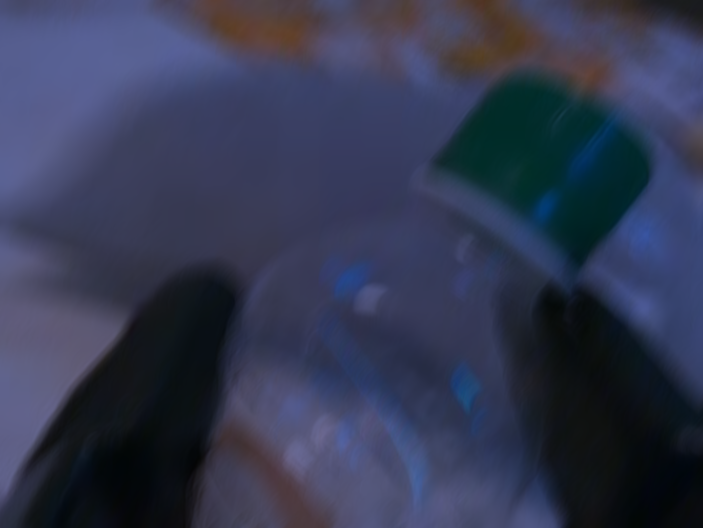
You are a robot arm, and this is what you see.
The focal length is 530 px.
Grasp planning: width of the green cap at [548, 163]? 2.8 centimeters.
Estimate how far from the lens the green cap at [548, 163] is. 7.4 centimeters.
